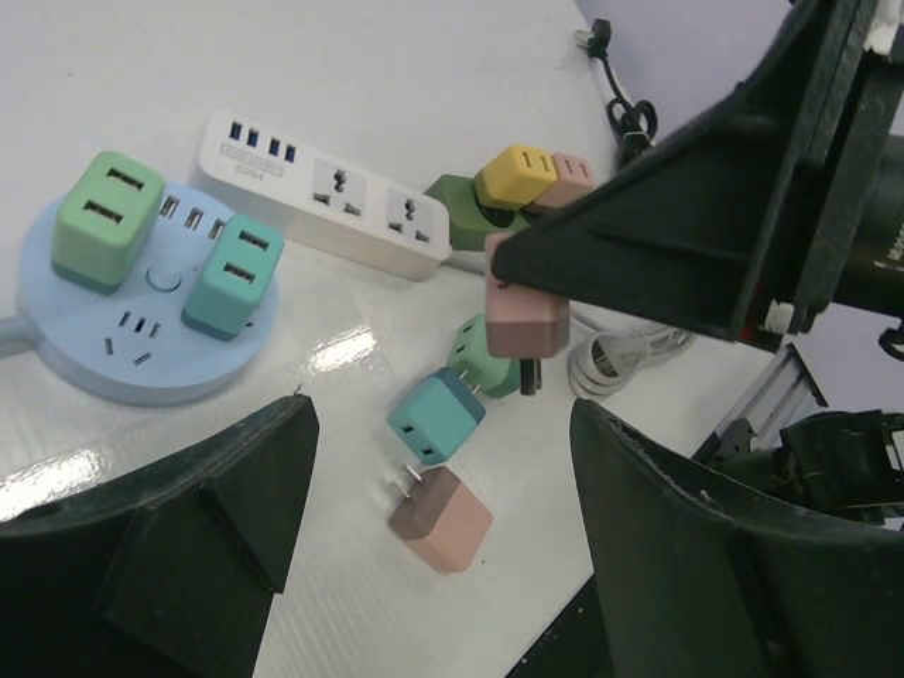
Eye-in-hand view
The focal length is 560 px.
Would the round pale-blue socket hub located at (85, 360) mostly fit inside a crop of the image's left half? yes
Cropping steadily from the left border, which object starts losing pixels first: the round pale-blue socket hub located at (85, 360) or the long white power strip located at (325, 199)? the round pale-blue socket hub
